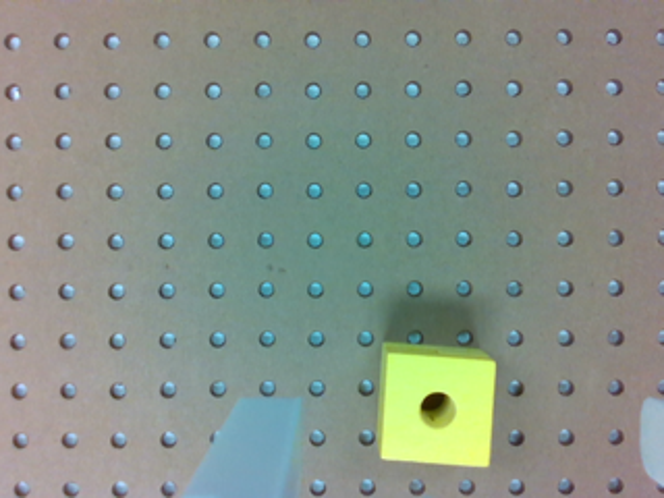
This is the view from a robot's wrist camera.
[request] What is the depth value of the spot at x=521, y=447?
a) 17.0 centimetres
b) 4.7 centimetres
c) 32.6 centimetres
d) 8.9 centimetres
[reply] c
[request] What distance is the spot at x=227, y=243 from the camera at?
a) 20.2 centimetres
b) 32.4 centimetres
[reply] b
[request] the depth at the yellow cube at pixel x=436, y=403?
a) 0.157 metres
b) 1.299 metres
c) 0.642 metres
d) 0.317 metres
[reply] d
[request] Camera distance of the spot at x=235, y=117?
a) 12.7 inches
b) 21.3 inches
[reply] a
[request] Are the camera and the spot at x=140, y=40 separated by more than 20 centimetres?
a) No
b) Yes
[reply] b
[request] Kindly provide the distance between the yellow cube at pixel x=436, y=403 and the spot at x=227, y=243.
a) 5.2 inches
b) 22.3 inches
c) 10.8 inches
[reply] a
